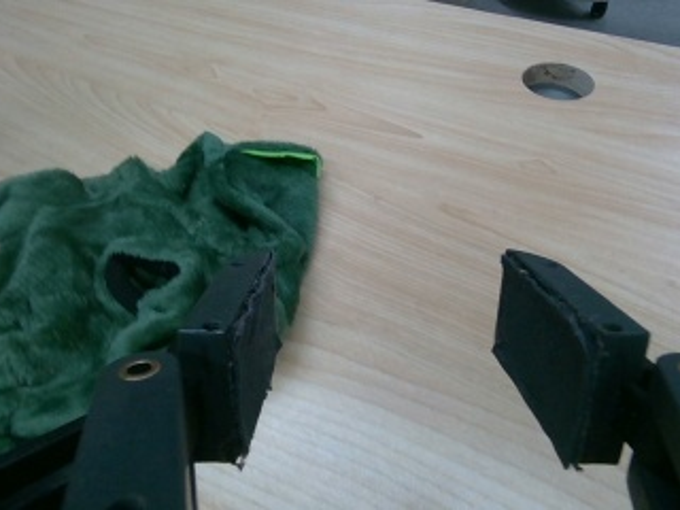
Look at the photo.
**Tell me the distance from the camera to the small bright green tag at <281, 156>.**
roughly 25.1 cm

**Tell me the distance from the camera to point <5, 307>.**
roughly 19.7 cm

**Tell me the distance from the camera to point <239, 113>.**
roughly 32.4 cm

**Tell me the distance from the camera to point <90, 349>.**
roughly 19.1 cm

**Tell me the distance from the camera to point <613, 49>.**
roughly 35.1 cm

